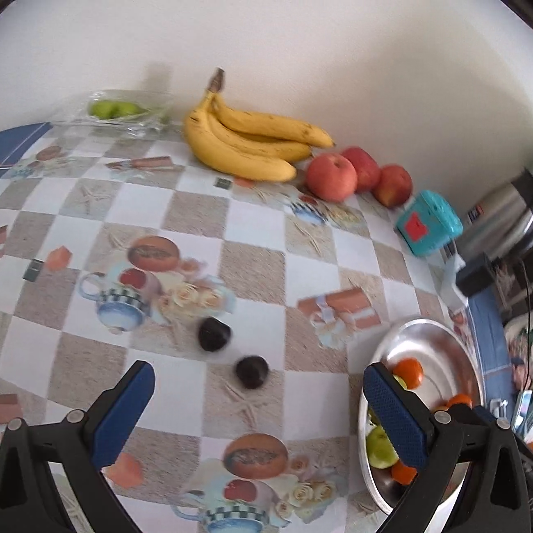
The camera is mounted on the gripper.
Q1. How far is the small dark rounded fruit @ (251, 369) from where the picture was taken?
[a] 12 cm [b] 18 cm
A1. b

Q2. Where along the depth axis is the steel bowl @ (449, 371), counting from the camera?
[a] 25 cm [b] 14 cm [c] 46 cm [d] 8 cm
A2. a

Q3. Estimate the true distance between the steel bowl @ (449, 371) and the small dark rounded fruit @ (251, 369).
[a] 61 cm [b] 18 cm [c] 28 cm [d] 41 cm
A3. c

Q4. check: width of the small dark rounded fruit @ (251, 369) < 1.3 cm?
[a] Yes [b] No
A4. b

